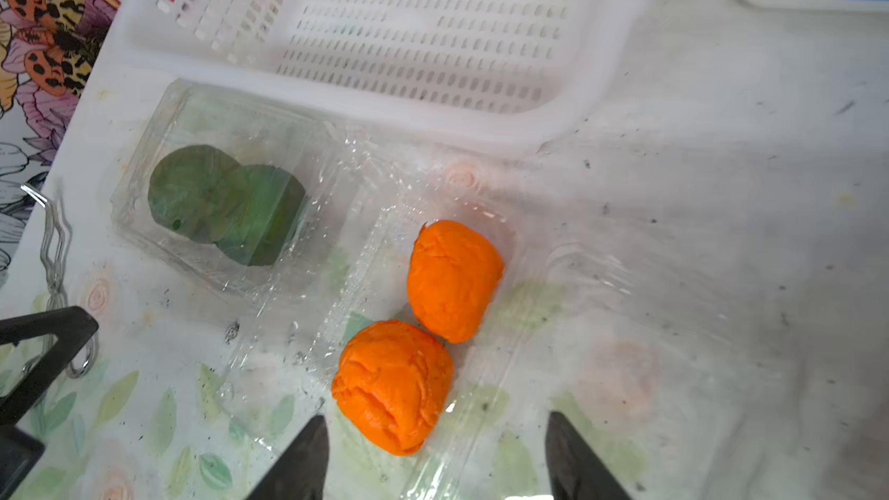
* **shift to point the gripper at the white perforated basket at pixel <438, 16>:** right 1 mm; up 102 mm
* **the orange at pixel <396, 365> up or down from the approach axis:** down
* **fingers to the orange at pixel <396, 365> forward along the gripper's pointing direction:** 76 mm
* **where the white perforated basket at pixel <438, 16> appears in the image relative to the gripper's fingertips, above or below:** above
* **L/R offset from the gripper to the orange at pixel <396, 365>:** left 22 mm
